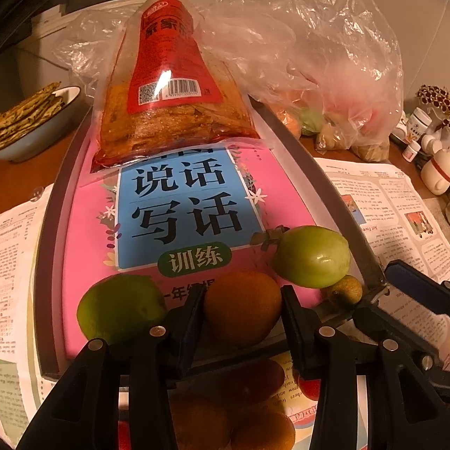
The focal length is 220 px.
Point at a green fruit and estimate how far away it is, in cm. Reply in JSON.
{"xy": [312, 255], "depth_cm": 12.0}
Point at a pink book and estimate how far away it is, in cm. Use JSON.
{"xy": [186, 204], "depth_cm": 16.8}
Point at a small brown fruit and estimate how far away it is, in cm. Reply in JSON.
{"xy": [345, 290], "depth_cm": 12.5}
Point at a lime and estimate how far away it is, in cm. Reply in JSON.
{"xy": [119, 306], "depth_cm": 8.5}
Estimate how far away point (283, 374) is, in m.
0.105
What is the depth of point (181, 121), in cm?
17.8
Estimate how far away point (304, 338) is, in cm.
7.3
